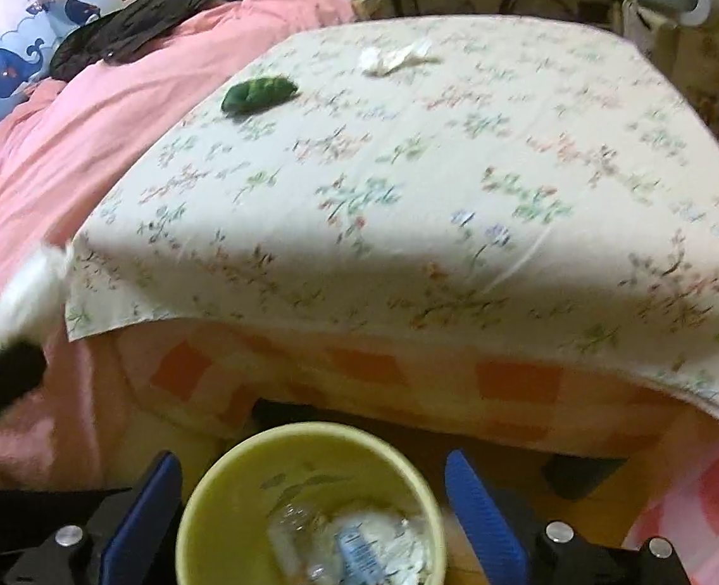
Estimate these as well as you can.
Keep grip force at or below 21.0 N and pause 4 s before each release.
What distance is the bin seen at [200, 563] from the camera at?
~25.2cm
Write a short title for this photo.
Gripper beside a floral-covered table
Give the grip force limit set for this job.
21.0 N
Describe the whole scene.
A pale floral cloth covers a table beside a bed with pink bedding, and a dark green object and a crumpled white piece lie on the cloth. Below the table edge, a yellow-green bin holding rubbish sits between the blue-lined fingers of a gripper. Another gripper holding something white shows at the left edge.
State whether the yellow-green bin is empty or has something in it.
The bin has some rubbish in it, including clear plastic and white scraps.
